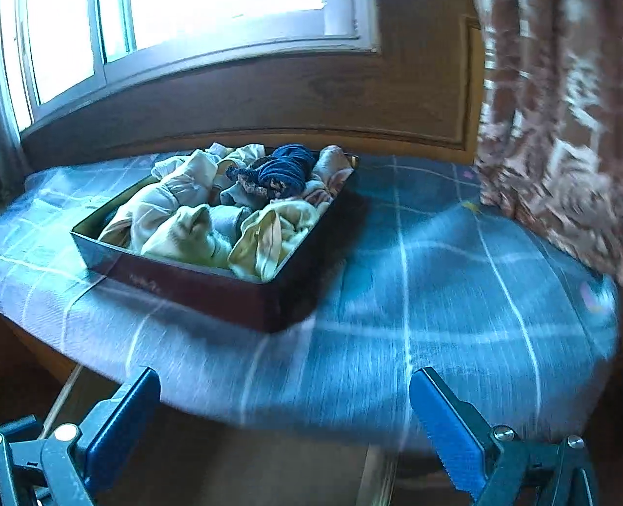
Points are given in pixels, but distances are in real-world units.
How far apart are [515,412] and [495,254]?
0.581ft

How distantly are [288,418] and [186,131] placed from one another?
591 mm

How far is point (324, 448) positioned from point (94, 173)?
0.694m

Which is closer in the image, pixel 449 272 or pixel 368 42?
pixel 449 272

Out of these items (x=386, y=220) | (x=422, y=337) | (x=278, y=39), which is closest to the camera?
(x=422, y=337)

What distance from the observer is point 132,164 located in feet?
1.794

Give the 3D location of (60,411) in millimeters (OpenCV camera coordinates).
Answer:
(-237, 147, 181)

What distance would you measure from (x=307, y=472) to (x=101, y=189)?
590 mm

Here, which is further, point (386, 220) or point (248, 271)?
point (386, 220)

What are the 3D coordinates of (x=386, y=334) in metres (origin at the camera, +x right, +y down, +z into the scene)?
(0.055, 0.058, 0.208)

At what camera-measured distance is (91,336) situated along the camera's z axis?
8.15 inches

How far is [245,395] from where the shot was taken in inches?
6.85

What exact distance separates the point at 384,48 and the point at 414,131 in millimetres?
148

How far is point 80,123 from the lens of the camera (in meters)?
0.597

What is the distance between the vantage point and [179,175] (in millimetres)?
309

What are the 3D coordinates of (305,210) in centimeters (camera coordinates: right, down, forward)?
(-0.5, -3.9, 27.1)

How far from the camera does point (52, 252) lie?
12.47 inches

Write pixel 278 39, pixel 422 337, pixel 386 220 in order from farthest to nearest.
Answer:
pixel 278 39
pixel 386 220
pixel 422 337

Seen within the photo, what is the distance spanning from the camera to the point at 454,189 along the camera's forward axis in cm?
40.2

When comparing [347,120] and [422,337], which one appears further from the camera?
[347,120]

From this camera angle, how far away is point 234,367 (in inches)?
7.37

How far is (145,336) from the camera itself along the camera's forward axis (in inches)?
8.10

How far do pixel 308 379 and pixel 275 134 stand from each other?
18.21 inches
